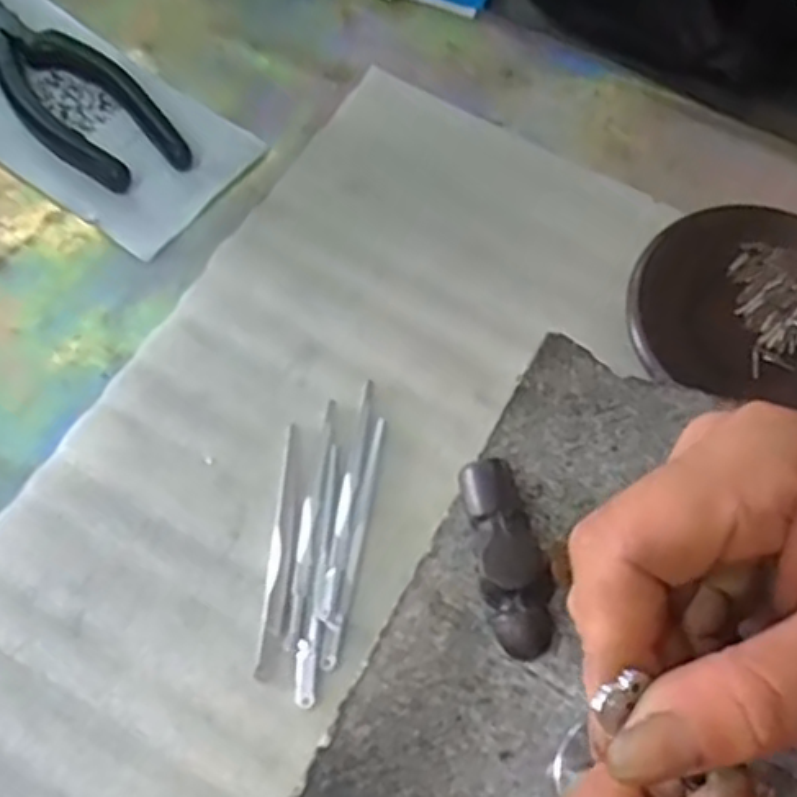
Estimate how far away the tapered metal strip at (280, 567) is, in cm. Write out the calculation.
Edges: (295, 427), (265, 680)
True span: about 9.9 cm
Span in pixels = sqrt((295 - 265)^2 + (680 - 427)^2) = 255 px
Focal length: about 950 px
Depth = focal length * true span / span in pixels = 950 * 9.9 / 255 = 36.9 cm
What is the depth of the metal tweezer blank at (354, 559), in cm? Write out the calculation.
Edges: (376, 417), (329, 671)
True span: about 10.2 cm
Span in pixels = sqrt((376 - 329)^2 + (671 - 417)^2) = 258 px
Depth = focal length * true span / span in pixels = 950 * 10.2 / 258 = 37.6 cm
